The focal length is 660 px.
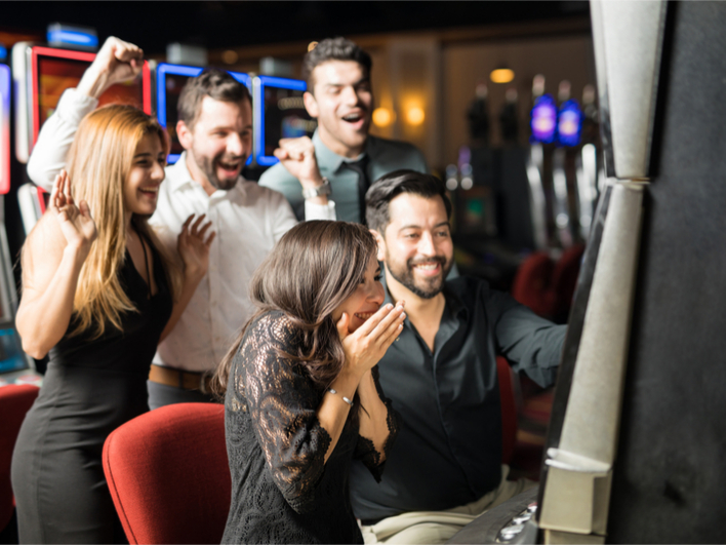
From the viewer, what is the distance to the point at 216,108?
1834 mm

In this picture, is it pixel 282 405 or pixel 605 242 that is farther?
pixel 282 405

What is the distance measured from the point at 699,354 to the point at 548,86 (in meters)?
8.75

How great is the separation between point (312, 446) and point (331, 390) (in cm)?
11

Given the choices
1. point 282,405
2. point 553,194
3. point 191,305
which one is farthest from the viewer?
point 553,194

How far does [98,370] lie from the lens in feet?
5.33

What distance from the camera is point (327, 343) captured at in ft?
3.96

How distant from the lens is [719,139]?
2.24 ft

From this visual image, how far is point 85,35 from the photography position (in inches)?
91.3

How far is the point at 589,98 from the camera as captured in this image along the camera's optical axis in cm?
832

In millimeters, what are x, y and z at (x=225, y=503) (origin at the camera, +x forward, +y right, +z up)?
(1509, -318, -531)

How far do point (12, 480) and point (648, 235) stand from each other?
5.16ft

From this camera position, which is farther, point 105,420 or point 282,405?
point 105,420

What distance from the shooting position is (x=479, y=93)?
25.6 ft

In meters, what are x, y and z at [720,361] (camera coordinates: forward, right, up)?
(0.69, 0.37, -0.09)

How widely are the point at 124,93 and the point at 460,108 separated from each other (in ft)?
24.2

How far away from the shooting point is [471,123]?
24.7 feet

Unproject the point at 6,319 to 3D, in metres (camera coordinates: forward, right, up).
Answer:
(2.45, -1.34, -0.18)

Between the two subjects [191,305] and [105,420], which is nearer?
[105,420]

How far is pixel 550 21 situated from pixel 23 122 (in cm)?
685

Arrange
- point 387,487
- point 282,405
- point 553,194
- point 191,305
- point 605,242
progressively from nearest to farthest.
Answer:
1. point 605,242
2. point 282,405
3. point 387,487
4. point 191,305
5. point 553,194

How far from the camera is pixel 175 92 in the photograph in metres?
2.25

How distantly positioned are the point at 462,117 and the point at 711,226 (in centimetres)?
858
